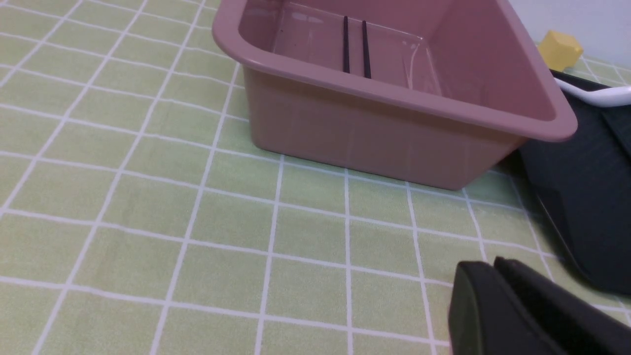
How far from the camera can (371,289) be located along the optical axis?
263 mm

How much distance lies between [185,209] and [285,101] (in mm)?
88

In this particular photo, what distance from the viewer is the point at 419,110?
24.7 centimetres

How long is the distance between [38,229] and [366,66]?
0.306 meters

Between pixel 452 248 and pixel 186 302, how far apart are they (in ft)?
0.576

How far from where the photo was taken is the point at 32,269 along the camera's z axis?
8.62 inches

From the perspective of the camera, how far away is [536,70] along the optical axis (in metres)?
0.317

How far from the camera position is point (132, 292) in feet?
0.736

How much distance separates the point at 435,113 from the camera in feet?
0.814

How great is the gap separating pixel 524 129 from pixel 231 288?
0.614ft

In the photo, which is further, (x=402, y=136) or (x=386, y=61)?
(x=386, y=61)

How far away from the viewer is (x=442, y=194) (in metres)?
0.337

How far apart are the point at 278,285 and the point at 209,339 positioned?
47 millimetres

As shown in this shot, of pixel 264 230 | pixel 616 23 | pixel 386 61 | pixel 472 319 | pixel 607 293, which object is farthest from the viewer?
pixel 616 23

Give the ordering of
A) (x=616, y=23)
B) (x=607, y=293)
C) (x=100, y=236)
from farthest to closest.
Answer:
(x=616, y=23), (x=607, y=293), (x=100, y=236)

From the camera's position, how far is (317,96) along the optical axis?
10.17 inches

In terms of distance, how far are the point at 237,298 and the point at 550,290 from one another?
17.1 centimetres

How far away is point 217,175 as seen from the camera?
291mm

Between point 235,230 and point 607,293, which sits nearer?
point 235,230

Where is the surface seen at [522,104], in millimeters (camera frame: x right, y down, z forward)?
(144, -55, 316)

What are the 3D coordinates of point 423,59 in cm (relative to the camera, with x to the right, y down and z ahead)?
(11.2, -13.0, 47.2)

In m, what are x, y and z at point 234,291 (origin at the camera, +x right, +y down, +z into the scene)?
(-0.045, 0.058, 0.239)
